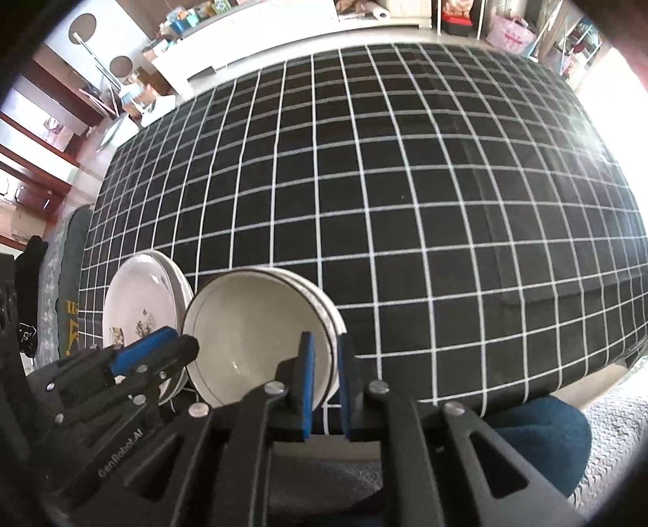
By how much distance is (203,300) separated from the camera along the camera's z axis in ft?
0.479

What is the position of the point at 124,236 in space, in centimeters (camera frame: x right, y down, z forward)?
(-35.5, -6.8, 33.0)

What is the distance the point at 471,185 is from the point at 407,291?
0.466 ft

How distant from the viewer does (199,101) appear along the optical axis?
1.208 ft

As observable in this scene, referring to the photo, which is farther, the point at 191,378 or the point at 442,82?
the point at 442,82

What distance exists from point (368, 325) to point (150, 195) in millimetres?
402

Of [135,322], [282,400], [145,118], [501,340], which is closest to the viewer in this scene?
[282,400]

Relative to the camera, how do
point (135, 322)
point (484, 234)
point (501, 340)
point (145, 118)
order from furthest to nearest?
point (145, 118)
point (135, 322)
point (484, 234)
point (501, 340)

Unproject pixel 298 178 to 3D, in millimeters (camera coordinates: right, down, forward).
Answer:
(-30, -112, 269)

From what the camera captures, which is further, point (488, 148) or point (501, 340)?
point (488, 148)

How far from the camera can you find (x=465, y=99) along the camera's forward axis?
0.247 metres

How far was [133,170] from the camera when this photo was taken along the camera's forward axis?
372mm

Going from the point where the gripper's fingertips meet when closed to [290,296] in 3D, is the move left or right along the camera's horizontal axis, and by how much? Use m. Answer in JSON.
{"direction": "left", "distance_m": 0.021}

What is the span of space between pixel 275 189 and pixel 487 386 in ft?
1.017

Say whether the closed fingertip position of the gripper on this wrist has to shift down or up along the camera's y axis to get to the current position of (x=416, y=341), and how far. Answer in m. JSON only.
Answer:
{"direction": "down", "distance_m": 0.023}

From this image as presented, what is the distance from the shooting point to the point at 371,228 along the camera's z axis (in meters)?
0.239

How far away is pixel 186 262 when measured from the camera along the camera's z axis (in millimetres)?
281

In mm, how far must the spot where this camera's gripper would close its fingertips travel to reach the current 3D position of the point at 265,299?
47

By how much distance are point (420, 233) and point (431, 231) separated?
12mm

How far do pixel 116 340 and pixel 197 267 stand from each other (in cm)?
17.3

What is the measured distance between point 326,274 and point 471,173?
0.199 m

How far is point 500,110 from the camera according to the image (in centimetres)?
23.2

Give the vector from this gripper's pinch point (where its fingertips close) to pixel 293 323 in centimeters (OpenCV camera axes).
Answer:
(-2.0, -0.8, 1.6)

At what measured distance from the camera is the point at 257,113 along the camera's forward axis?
313 mm

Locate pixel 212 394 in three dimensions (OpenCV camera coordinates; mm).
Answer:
(-75, 79, 138)

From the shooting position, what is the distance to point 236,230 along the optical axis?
273mm

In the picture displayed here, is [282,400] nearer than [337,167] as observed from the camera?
Yes
